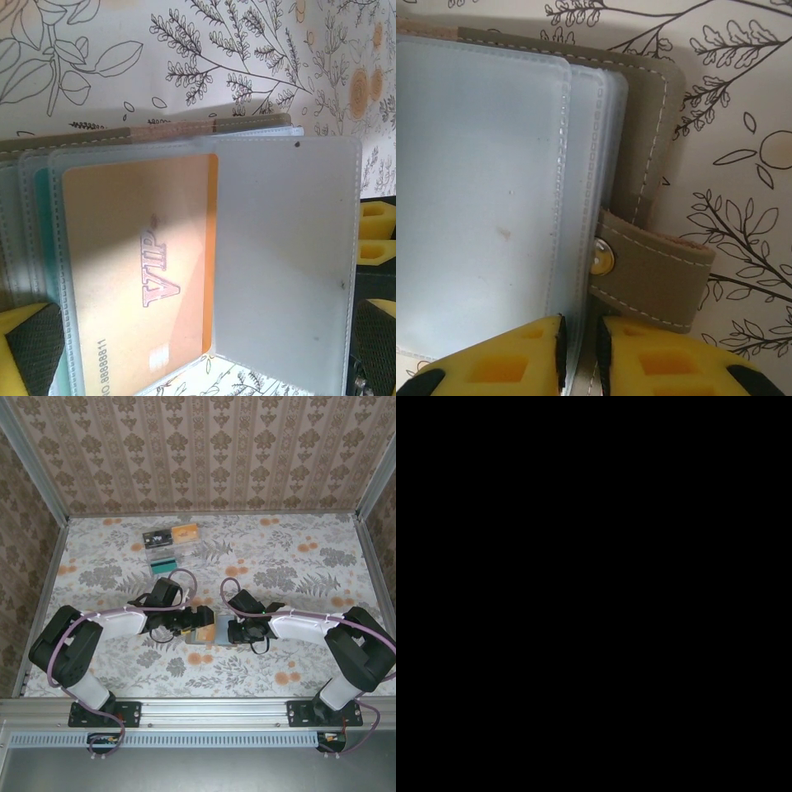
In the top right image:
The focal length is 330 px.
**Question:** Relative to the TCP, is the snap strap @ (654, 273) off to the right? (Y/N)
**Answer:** Y

